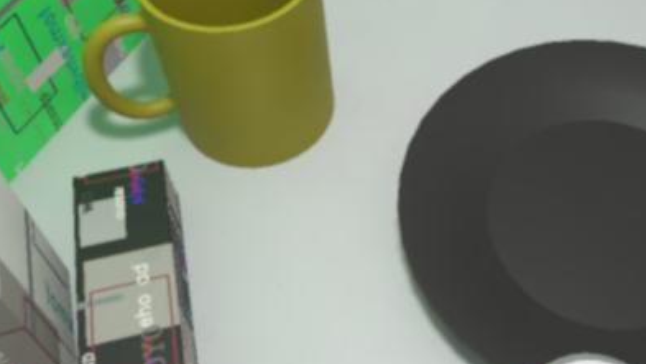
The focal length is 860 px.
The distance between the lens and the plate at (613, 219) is 46 centimeters.
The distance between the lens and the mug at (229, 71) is 43 centimeters.
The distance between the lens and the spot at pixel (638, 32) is 54 centimeters.
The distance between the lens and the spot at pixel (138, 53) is 56 centimeters.
